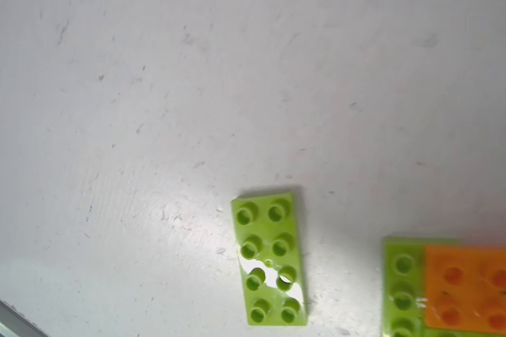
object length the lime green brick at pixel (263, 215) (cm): 6.2
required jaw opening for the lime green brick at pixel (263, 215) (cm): 3.1
